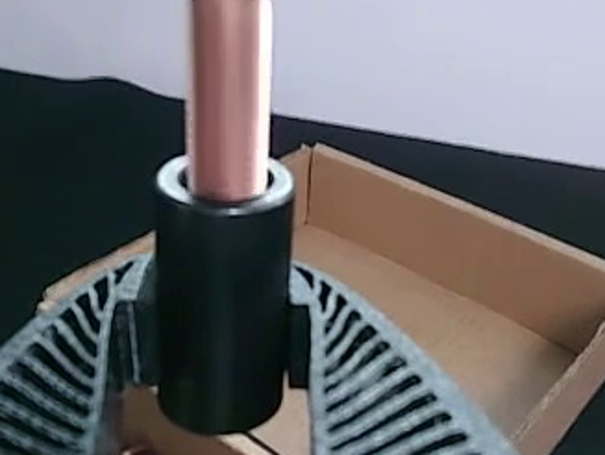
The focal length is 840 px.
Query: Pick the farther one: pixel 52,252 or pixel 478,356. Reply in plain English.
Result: Between pixel 52,252 and pixel 478,356, the greater distance from the camera belongs to pixel 52,252.
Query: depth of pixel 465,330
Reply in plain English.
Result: From the lens, pixel 465,330 is about 14.1 in away.
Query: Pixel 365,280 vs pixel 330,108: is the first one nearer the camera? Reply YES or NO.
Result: YES
